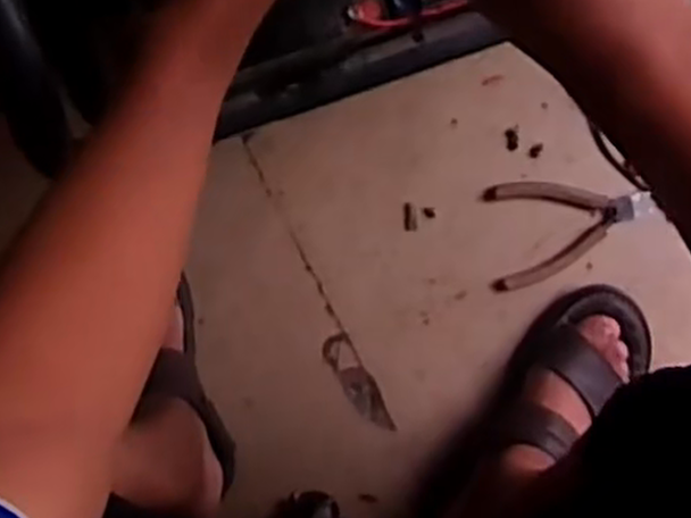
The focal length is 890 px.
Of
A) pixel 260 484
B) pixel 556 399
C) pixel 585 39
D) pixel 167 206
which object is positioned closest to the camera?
pixel 585 39

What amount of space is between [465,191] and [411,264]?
0.280 ft

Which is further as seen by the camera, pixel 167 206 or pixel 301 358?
pixel 301 358

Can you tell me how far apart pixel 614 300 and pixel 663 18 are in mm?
513

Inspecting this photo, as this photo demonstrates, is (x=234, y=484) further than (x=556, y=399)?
Yes

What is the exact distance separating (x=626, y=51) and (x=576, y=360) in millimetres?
512

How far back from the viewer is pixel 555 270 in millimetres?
863

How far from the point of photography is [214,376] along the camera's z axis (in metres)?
0.854

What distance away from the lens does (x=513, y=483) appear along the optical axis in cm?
71.0

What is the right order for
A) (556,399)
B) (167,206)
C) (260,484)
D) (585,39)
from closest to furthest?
(585,39), (167,206), (556,399), (260,484)

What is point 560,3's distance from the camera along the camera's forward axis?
347 millimetres

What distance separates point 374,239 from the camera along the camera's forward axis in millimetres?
852

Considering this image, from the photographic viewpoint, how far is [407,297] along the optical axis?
85.1 cm

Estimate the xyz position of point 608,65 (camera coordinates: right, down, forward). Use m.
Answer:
(0.102, -0.075, 0.350)

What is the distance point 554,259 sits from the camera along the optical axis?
860 millimetres

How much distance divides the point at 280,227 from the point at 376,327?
133mm

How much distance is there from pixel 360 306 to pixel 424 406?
0.373ft

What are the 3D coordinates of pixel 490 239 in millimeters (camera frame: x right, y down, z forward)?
(137, -19, 852)

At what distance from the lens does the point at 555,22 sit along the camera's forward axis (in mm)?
351

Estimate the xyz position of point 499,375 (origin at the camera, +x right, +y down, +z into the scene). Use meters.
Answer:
(0.147, 0.111, 0.857)

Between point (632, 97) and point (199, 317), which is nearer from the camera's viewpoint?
point (632, 97)

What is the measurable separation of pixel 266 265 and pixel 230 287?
0.041 metres

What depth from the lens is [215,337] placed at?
0.852 meters
